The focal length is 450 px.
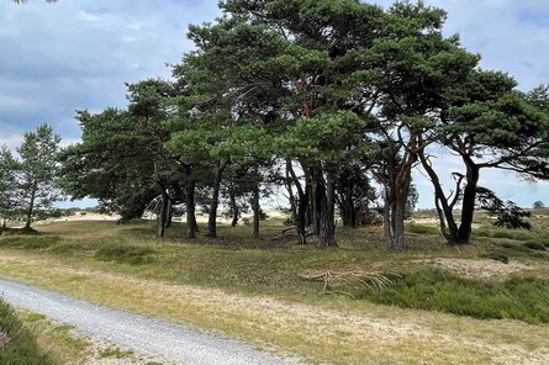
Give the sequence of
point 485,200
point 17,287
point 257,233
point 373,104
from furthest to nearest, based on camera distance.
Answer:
point 257,233, point 485,200, point 373,104, point 17,287

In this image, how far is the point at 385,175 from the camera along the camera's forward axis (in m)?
27.9

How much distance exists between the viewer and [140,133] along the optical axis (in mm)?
25238

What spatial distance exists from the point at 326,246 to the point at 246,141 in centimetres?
913

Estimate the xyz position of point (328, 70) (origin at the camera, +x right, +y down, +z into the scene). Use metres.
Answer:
(2.01, -4.16, 16.94)

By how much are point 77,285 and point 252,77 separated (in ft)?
32.4

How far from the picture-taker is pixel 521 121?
16.0m

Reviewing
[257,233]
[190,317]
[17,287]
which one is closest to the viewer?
[190,317]

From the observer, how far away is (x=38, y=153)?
138 ft

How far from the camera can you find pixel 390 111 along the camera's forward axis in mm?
20935

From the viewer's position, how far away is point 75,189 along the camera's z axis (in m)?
29.3

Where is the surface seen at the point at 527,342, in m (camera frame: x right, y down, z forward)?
(4.76, 3.01, 8.79)

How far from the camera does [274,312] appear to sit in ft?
35.4

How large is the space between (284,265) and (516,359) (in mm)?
10313

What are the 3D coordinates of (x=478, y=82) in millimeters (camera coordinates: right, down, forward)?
(7592, -3765, 17274)

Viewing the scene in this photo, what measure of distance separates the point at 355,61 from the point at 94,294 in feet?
38.1

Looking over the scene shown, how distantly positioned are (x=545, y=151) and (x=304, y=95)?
31.1 feet

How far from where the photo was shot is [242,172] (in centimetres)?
3342

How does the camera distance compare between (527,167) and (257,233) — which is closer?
(527,167)

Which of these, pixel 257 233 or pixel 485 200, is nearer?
pixel 485 200

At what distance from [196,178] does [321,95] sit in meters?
16.0

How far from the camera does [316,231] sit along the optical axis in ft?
87.9
